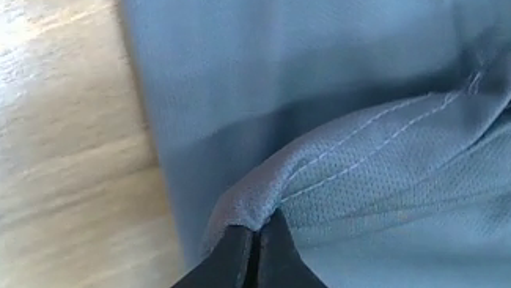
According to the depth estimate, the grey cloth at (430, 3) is 19.4 centimeters from the camera.
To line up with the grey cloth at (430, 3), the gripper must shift right.
